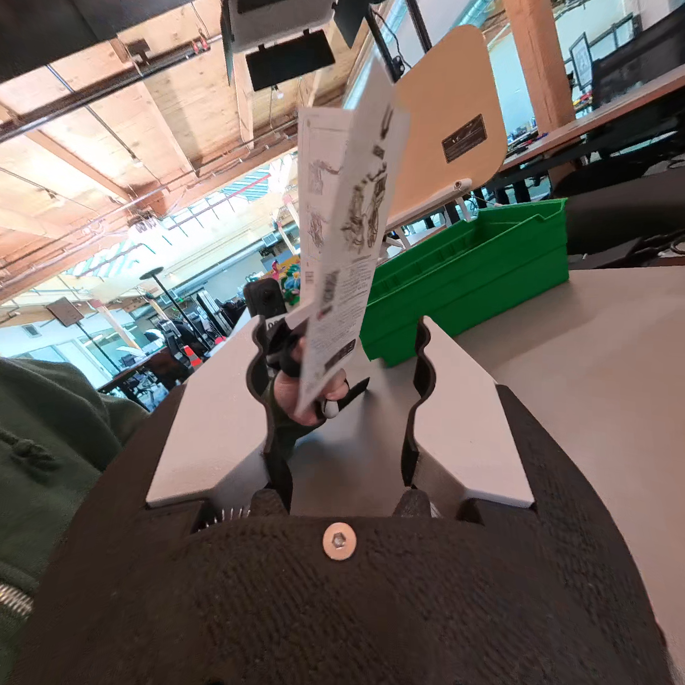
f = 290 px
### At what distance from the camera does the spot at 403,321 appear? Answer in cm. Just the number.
38.6

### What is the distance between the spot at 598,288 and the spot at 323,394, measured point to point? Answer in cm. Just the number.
33.7

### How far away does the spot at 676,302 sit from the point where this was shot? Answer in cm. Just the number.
25.5

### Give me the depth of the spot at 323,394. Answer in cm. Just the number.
30.5

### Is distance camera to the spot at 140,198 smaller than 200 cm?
no

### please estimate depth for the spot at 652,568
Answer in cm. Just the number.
13.1

